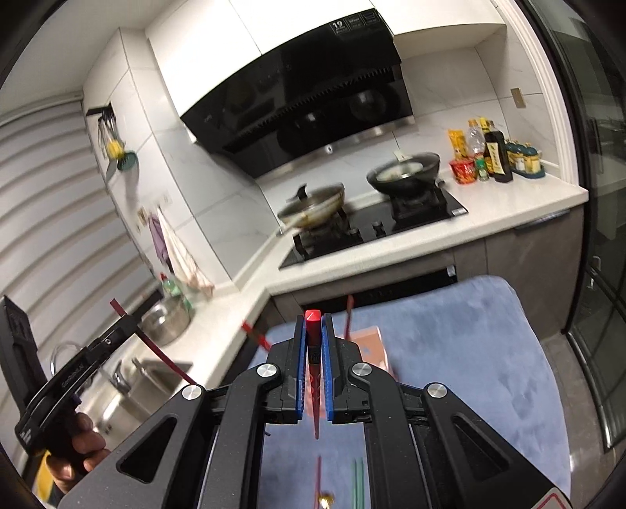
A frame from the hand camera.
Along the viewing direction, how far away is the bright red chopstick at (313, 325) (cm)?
About 10.8 cm from the camera.
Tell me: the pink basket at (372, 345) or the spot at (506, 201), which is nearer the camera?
Going with the pink basket at (372, 345).
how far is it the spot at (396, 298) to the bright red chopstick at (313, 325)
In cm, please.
The distance is about 77.7 cm.
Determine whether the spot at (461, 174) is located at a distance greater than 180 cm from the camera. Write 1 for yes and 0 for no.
0
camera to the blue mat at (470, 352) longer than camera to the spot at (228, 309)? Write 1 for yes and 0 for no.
0
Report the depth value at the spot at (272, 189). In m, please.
I'd say 1.330 m.
